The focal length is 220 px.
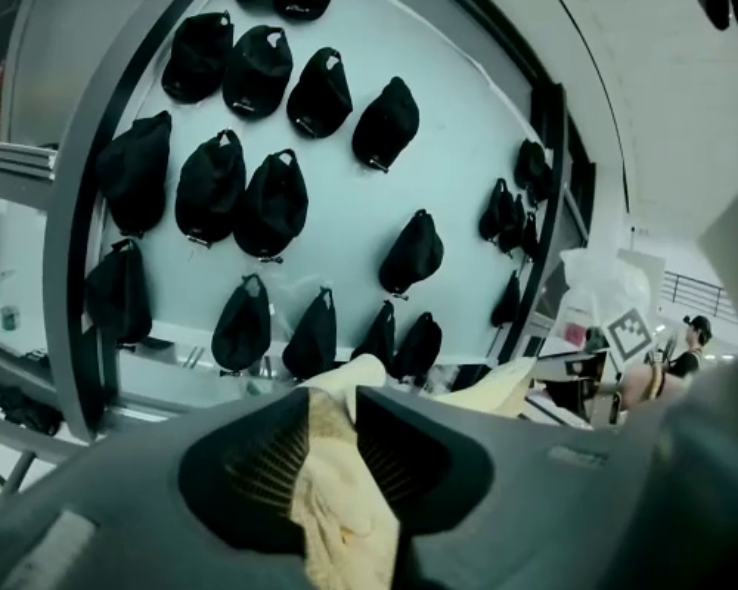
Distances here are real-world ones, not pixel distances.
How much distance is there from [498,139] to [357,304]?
2.920ft

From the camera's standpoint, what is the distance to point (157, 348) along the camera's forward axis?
16.63 inches

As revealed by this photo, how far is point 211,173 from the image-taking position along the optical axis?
0.310m

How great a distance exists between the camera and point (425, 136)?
0.603 m

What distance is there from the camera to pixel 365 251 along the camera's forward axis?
62.5 cm

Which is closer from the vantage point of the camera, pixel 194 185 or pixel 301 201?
pixel 194 185

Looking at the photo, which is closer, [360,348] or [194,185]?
[194,185]

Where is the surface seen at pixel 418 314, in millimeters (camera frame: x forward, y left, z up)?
(797, -175, -71)

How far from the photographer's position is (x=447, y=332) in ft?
3.004

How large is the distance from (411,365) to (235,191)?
2.434ft

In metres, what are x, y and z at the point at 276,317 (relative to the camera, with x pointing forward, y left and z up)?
(0.557, 0.242, -0.064)

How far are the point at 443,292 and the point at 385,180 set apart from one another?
1.496ft

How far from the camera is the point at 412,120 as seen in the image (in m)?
0.469

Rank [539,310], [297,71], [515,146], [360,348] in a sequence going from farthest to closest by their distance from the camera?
[539,310], [515,146], [360,348], [297,71]

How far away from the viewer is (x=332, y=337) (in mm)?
585

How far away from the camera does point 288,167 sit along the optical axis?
15.72 inches

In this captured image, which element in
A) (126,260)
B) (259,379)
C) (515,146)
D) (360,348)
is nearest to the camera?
(126,260)

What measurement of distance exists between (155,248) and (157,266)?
4.2cm

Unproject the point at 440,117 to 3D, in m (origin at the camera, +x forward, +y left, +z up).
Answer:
(0.607, -0.257, 0.577)

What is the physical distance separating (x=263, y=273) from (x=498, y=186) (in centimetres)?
92.5

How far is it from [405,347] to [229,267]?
60.5cm

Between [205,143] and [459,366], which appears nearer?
[205,143]

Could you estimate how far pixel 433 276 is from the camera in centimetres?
77.9
